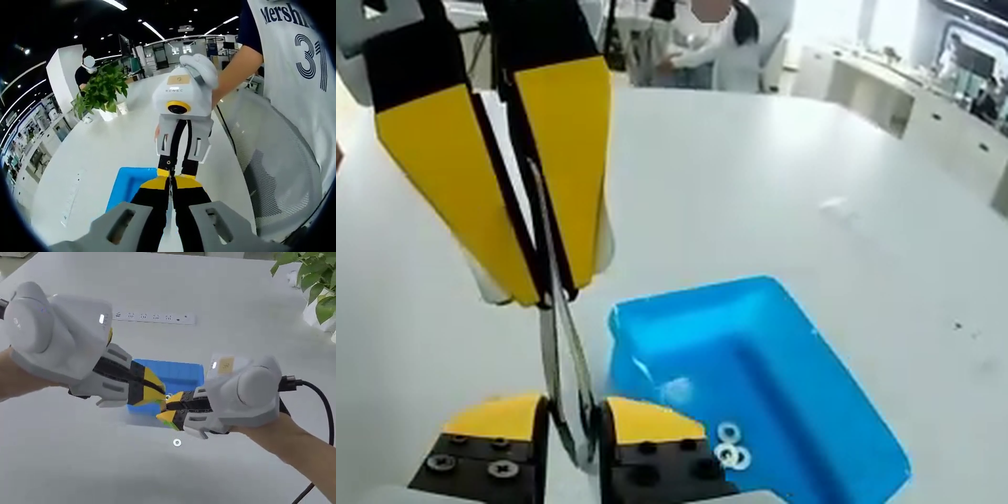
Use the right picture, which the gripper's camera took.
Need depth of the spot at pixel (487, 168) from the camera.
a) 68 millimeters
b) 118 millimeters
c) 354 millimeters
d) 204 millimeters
a
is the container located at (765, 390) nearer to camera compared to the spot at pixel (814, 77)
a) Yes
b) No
a
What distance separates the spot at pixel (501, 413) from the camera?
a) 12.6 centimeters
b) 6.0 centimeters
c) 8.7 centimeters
c
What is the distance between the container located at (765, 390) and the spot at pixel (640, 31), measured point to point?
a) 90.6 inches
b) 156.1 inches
a
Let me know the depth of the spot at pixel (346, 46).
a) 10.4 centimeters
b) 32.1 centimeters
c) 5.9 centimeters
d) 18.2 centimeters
c
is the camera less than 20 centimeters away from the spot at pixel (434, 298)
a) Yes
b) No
b
